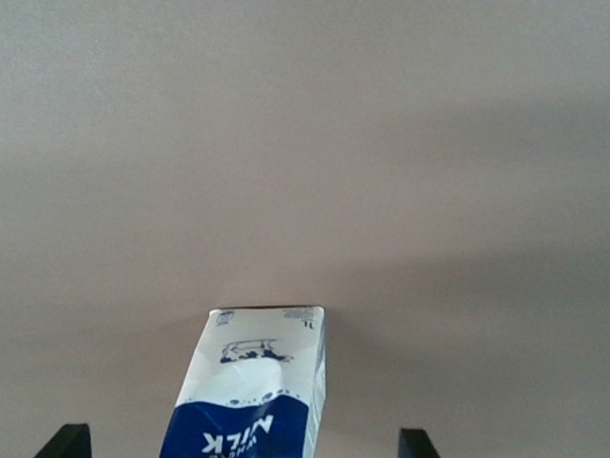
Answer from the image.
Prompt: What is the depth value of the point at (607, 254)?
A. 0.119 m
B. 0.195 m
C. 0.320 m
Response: C. 0.320 m

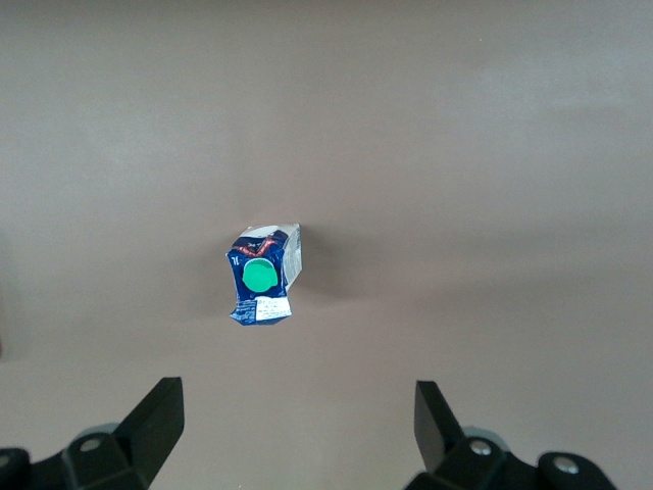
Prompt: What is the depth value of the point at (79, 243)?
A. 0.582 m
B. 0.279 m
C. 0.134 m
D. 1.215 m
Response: A. 0.582 m

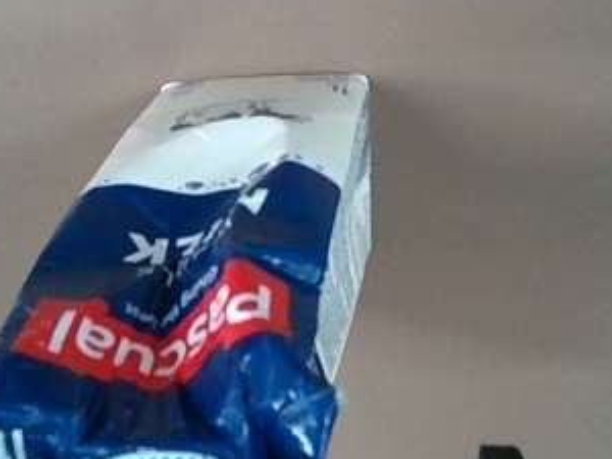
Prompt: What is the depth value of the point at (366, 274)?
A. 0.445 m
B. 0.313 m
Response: B. 0.313 m

